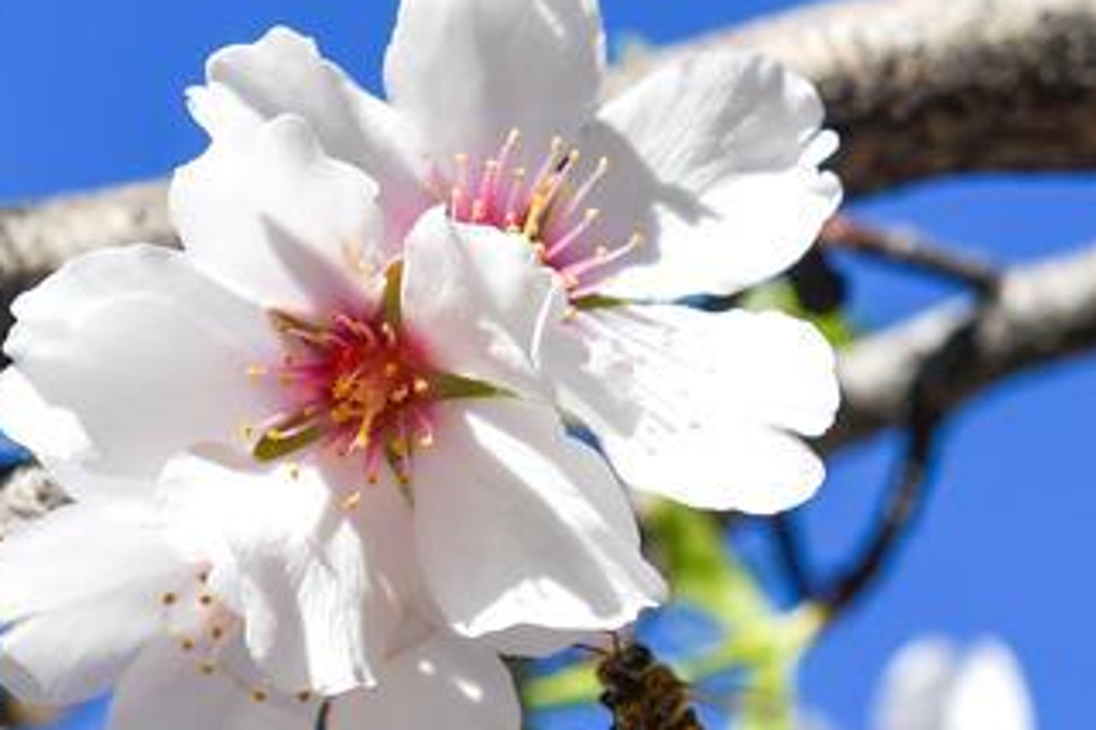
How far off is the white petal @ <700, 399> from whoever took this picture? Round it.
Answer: About 24 cm
